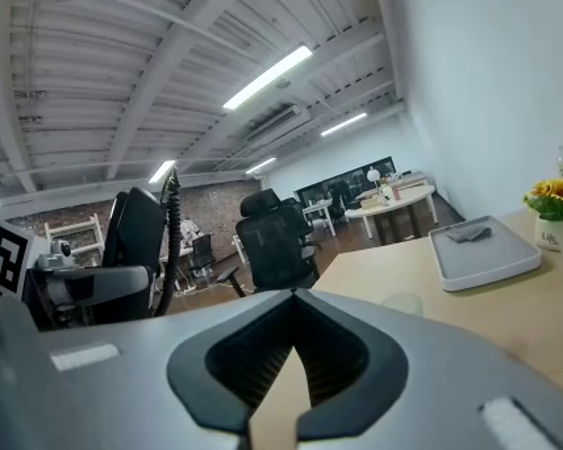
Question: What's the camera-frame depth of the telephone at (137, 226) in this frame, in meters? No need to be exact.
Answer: 0.20 meters

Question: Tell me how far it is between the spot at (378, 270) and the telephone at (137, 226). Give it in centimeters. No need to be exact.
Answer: 70 centimeters

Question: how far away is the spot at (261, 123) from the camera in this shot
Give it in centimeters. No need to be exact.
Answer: 397 centimeters

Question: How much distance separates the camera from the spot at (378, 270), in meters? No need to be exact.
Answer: 0.66 meters

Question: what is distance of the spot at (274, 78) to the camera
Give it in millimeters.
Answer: 1722 millimeters

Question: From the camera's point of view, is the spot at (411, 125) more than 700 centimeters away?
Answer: No

